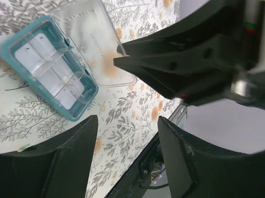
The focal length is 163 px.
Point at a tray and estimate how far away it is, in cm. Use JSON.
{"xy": [49, 74], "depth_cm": 19.3}
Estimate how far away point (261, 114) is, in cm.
55.0
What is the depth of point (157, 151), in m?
0.465
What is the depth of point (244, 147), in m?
0.630
